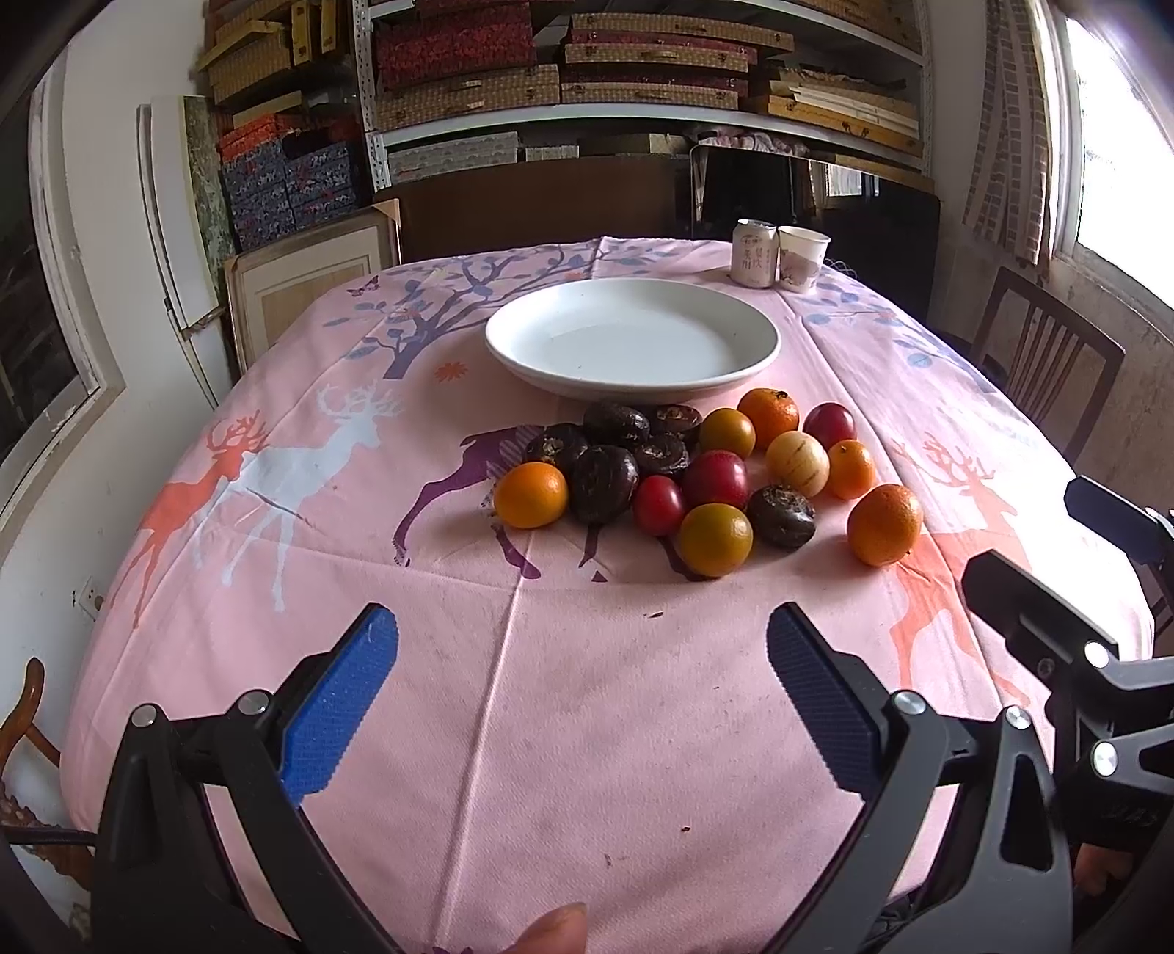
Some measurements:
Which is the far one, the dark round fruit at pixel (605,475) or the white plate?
white plate
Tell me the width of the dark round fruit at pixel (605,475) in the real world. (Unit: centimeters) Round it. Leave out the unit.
4
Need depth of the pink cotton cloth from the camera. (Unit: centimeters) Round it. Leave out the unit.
16
